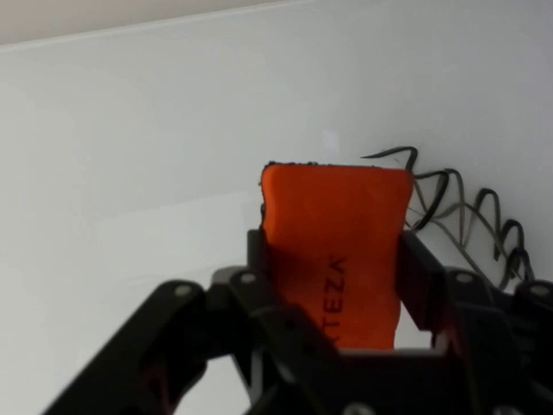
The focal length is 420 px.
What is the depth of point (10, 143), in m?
0.32
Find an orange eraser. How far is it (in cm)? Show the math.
Location: (333, 218)
Opposite edges: (266, 250), (396, 261)
Size in the image = √((396 - 266)² + (261 - 250)²) = 130 px
Actual size ≈ 4.8 cm
Distance = focal length × actual size / size in the image = 420 × 4.8 / 130 = 15.5 cm
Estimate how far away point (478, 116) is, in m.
0.31
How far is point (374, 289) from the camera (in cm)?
15.3
